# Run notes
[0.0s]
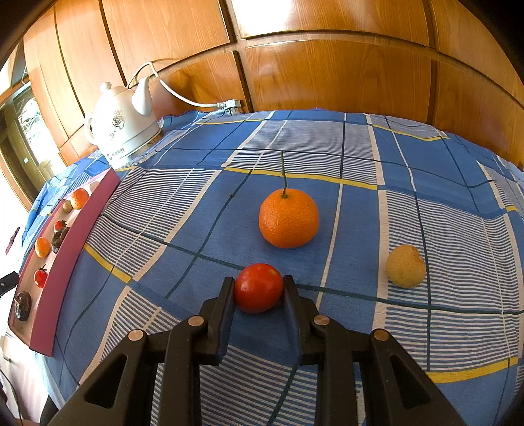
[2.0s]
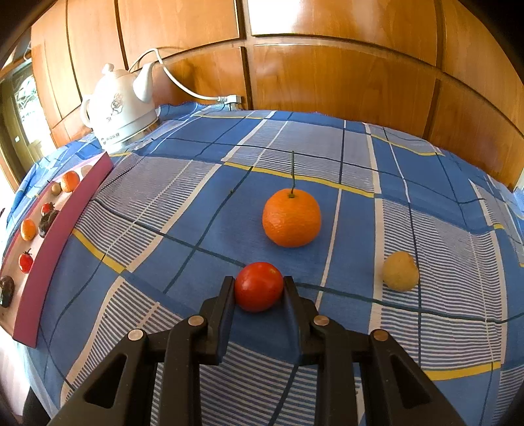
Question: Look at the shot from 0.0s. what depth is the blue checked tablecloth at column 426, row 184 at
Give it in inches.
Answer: Roughly 6 inches.

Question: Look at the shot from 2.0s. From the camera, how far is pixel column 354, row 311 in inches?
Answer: Roughly 4 inches.

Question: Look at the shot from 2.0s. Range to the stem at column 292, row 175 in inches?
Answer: Roughly 8 inches.

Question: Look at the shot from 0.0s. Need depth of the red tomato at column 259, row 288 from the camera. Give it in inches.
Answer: Roughly 4 inches.

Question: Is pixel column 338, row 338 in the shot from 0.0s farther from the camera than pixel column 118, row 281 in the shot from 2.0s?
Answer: No.

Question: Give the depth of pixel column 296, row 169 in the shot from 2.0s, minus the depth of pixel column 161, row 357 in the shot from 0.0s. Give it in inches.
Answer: 6 inches.

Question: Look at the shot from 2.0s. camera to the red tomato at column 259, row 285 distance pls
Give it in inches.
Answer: Roughly 4 inches.

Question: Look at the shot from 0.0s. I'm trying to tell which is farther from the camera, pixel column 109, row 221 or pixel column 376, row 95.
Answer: Pixel column 376, row 95.

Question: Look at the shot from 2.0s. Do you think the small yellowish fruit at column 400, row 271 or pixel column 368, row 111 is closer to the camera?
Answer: The small yellowish fruit at column 400, row 271.

